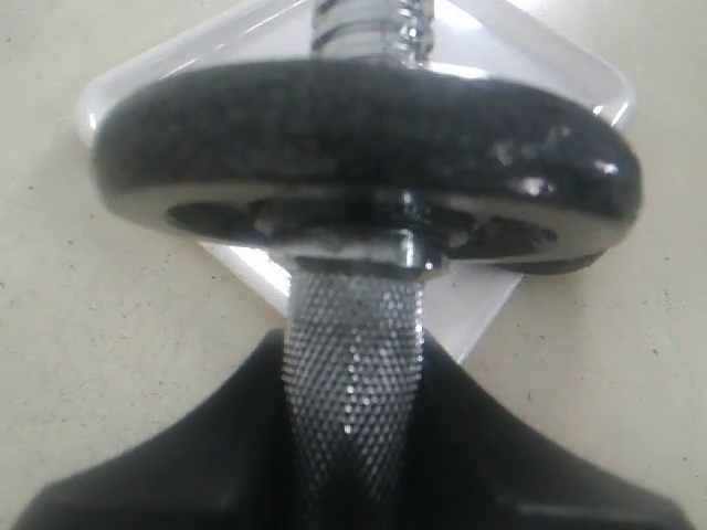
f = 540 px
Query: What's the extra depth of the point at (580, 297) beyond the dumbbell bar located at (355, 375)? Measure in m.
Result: about 0.171 m
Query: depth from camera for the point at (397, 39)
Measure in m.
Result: about 0.091 m
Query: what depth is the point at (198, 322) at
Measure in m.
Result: about 0.213 m
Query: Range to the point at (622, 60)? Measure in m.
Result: about 0.363 m
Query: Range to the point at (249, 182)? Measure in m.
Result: about 0.061 m
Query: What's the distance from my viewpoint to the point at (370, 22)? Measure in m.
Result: about 0.091 m
